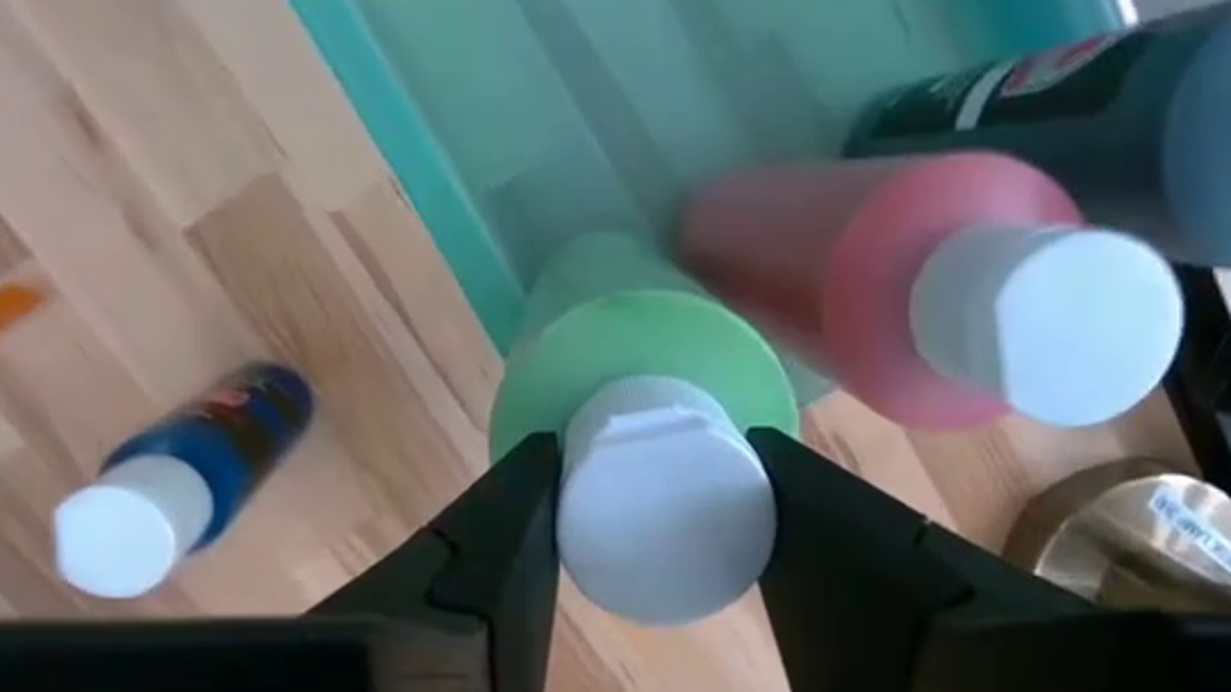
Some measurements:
- If an outpainting tool extended the scene outward past the blue bottle at <185, 470>, away from the pink bottle at <920, 265>, which border would grow, left or right?
- Left.
- Filling the blank in 'the blue bottle at <185, 470> is to the ___ of the pink bottle at <920, 265>', which word makes it true, left or right?
- Left.
- Which fits the blank to make this false, closer to or farther from: 'the pink bottle at <920, 265> is ___ the camera than the blue bottle at <185, 470>'?
- Farther from.
